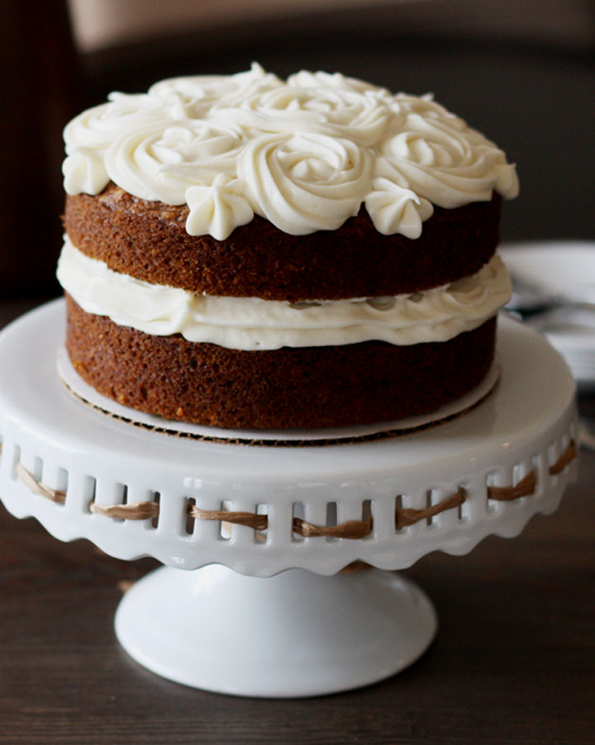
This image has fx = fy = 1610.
the cake at (279, 249), width
Give it in inches. Answer in JSON.
=> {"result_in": 8.1}
How far back from the lens is the cake at (279, 249) (inches)? Answer in JSON.
=> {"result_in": 28.8}
